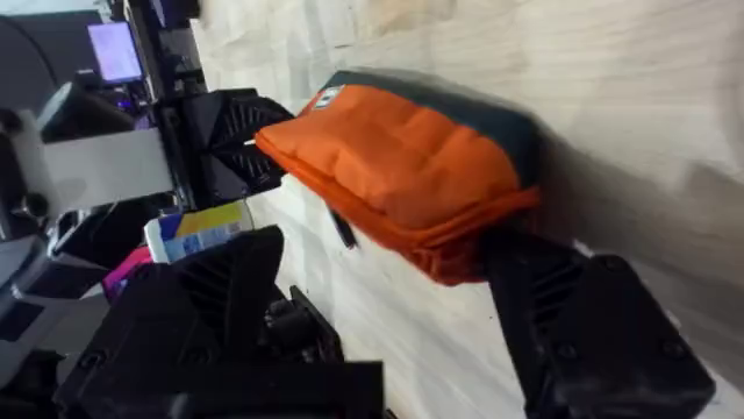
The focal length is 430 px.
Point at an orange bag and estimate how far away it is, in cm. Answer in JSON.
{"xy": [414, 156], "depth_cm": 20.1}
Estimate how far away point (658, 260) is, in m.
0.171
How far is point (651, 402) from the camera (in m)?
0.096
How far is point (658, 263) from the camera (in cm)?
17.1
